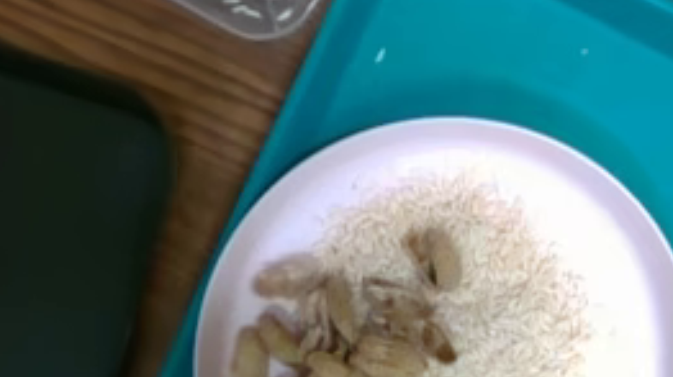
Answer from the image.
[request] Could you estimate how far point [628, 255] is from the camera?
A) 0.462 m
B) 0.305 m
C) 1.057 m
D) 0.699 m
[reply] B
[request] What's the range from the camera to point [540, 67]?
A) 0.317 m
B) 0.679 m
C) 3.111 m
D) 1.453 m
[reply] A
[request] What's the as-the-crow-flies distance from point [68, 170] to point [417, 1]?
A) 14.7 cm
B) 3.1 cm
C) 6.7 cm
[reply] A
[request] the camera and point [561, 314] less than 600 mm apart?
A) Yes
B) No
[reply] A
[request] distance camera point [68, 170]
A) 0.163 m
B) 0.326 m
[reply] B
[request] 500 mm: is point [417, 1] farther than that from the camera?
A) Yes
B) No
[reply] B
